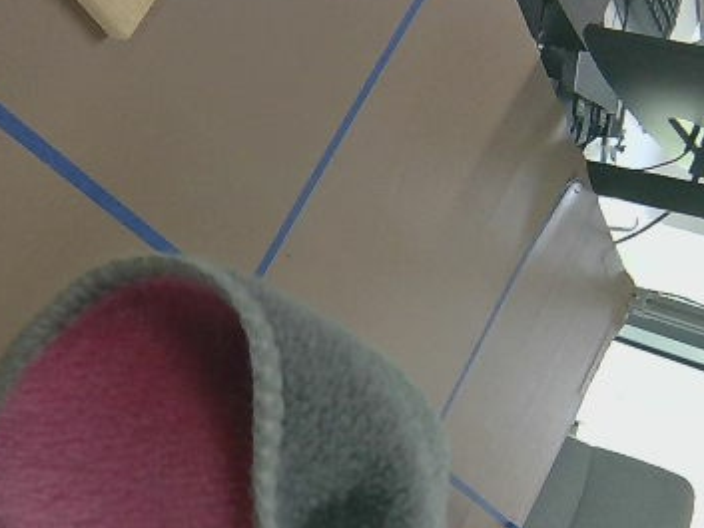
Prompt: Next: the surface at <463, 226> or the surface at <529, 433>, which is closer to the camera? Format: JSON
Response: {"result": "surface at <463, 226>"}

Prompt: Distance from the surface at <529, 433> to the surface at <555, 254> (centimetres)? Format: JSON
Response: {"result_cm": 25.9}

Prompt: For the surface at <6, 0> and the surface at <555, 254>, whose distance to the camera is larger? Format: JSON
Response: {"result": "surface at <555, 254>"}

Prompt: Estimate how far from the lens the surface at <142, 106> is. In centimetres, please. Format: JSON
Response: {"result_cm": 56.5}

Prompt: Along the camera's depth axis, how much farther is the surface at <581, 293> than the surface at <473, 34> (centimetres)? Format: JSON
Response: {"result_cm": 40.3}

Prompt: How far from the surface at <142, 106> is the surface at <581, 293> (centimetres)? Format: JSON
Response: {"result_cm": 82.3}

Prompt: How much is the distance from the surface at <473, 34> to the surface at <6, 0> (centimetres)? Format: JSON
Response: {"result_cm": 47.8}

